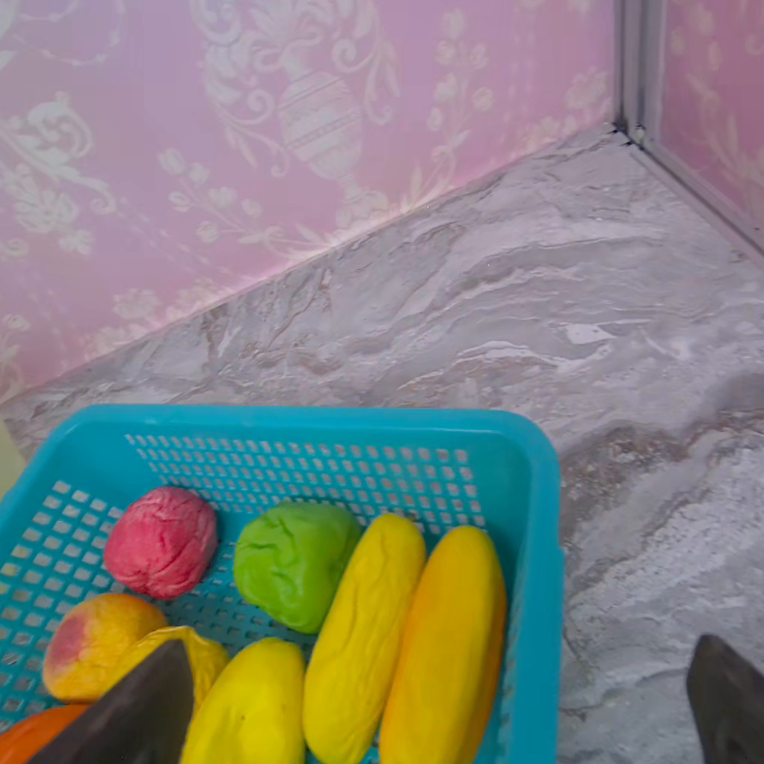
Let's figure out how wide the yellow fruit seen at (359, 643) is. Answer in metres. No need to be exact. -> 0.04 m
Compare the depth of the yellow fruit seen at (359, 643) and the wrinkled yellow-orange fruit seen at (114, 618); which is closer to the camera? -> the yellow fruit
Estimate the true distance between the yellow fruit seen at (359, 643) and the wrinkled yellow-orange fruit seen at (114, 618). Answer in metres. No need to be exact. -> 0.16 m
